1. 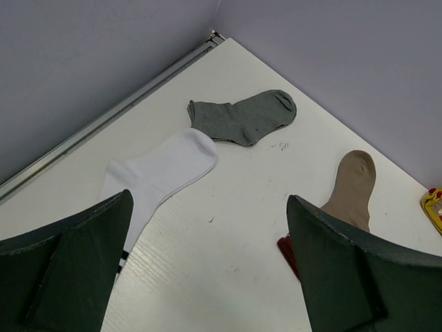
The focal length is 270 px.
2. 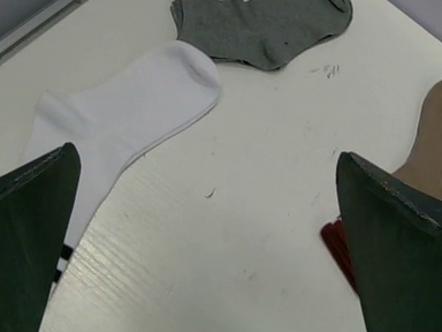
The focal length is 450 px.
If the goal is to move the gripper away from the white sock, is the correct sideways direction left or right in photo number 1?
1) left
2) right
2
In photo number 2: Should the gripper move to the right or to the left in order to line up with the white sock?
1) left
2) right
1
